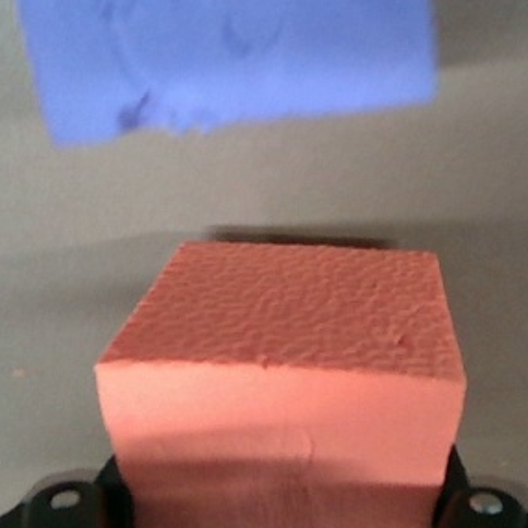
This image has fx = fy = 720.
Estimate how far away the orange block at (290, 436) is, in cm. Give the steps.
Real size ≈ 5.8 cm
Edge pixels: (111, 436), (455, 436)
Size in pixels = 455 - 111 = 344 px
Distance = focal length · real size / size in pixels = 720 · 5.8 / 344 = 12.1 cm
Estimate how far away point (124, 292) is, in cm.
18.5
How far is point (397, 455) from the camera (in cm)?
12.3
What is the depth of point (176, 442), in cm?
12.2
